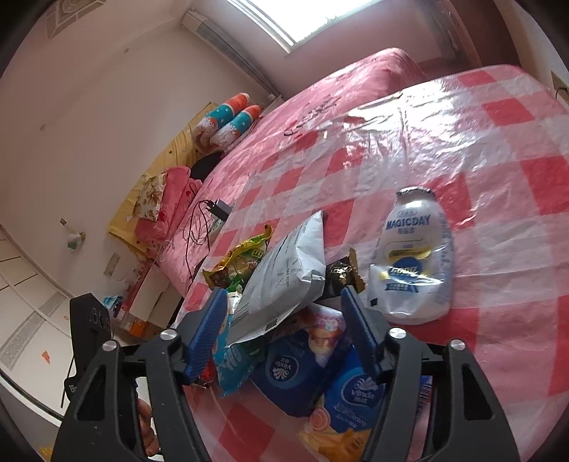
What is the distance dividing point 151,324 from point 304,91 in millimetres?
2481

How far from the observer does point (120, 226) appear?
1.691 meters

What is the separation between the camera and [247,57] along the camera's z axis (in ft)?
7.203

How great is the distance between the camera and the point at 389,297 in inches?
4.36

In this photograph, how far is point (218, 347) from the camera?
17.0 centimetres

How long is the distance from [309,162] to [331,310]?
0.872 feet

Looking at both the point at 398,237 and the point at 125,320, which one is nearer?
the point at 398,237

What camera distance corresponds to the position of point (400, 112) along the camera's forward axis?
241 mm

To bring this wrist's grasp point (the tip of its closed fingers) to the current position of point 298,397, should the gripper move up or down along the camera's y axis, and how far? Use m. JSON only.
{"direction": "down", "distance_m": 0.058}

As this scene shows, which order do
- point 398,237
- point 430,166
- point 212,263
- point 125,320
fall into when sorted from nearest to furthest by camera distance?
point 398,237
point 430,166
point 212,263
point 125,320

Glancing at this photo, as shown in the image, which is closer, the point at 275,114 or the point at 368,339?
the point at 368,339

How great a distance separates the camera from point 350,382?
3.83 inches

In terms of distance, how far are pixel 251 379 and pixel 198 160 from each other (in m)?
2.173

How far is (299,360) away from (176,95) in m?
2.938

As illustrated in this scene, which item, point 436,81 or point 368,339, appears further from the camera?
point 436,81

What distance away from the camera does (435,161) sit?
16.0cm

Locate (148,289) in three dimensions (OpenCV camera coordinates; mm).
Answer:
(-1185, 462, 1570)

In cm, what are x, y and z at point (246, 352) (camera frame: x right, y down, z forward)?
(-3.0, 8.9, 14.9)

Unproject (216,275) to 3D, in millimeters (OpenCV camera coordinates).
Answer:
(-73, 41, 216)

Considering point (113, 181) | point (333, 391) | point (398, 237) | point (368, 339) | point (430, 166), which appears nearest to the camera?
point (368, 339)

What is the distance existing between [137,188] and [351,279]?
234.8 centimetres

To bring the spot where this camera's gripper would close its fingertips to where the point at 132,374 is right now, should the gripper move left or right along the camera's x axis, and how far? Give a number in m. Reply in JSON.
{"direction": "left", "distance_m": 0.060}

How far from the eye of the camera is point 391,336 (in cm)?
7.2

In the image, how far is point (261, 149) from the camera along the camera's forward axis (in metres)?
1.046

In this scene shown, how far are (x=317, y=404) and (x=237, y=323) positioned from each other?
0.253 feet

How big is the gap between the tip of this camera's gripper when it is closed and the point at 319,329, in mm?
28

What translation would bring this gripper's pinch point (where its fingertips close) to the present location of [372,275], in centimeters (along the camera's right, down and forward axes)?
(5.4, -1.1, 0.2)
